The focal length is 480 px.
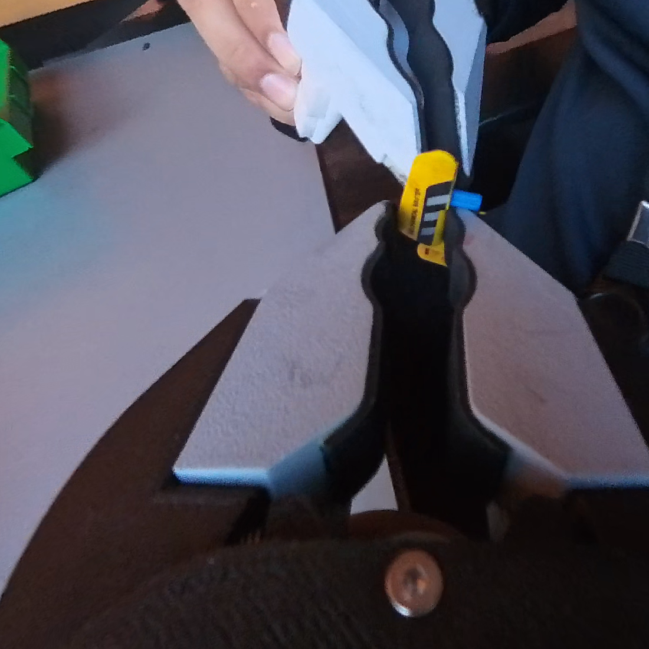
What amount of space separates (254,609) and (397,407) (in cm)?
16.2

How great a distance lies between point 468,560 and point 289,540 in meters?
0.021

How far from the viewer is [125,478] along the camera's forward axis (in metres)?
0.074

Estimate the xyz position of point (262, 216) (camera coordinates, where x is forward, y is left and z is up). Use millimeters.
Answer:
(316, 37, 72)

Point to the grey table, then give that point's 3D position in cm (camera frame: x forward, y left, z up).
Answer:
(130,236), at (34.8, 12.5, 6.3)

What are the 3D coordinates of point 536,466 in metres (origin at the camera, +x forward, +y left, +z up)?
(0.064, -0.029, -0.019)

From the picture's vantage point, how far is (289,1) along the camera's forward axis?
0.404 feet

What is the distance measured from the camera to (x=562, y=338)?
7.9cm

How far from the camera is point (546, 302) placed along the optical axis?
8.7 cm

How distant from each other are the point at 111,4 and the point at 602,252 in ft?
2.122

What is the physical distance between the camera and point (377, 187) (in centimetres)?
30.3

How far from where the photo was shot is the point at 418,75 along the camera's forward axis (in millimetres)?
136

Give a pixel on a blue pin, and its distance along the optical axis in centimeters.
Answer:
[469,200], 11.9 centimeters

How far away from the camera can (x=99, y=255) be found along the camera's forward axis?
1.131ft

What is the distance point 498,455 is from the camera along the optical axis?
0.068 metres
